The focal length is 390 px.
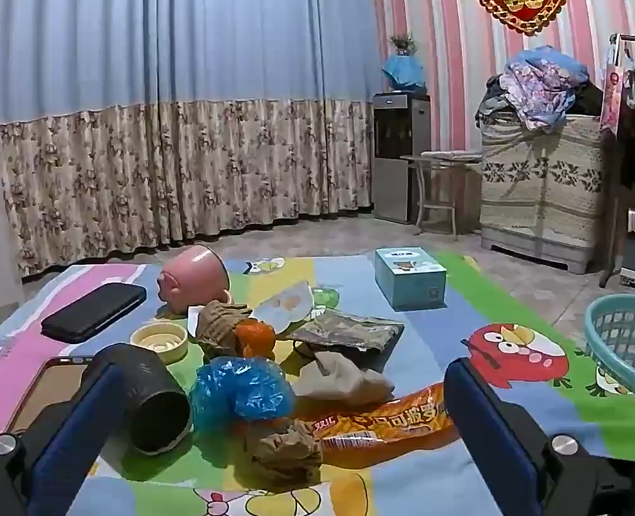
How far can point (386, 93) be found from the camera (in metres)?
2.88

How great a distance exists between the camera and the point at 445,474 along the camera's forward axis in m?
0.21

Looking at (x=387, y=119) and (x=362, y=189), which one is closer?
(x=387, y=119)

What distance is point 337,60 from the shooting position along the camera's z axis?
2869mm

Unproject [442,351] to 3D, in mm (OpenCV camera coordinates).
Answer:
(128, 94, 375)

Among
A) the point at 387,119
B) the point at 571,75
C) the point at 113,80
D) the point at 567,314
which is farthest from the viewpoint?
the point at 387,119

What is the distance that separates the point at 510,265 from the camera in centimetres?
201.4

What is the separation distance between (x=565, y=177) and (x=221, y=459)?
2.18m

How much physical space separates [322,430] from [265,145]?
265.2cm

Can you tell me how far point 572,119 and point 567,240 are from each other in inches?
25.96

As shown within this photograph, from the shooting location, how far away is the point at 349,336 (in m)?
0.36

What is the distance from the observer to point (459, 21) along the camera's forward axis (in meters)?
2.44

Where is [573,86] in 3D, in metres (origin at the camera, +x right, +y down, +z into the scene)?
(1.482, -0.957, 1.705)

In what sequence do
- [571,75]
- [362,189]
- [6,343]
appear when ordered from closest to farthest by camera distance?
1. [6,343]
2. [571,75]
3. [362,189]

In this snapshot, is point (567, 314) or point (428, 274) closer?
point (428, 274)

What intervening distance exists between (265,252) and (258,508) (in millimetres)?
2190

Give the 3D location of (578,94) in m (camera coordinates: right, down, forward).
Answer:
(1.521, -0.917, 1.718)

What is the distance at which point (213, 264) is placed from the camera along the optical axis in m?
0.47

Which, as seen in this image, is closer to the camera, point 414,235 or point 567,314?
point 567,314

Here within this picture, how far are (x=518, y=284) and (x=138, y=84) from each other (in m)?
2.43

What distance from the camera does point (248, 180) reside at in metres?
2.70

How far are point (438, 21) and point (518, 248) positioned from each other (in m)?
1.88

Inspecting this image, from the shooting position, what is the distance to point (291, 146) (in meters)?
2.83
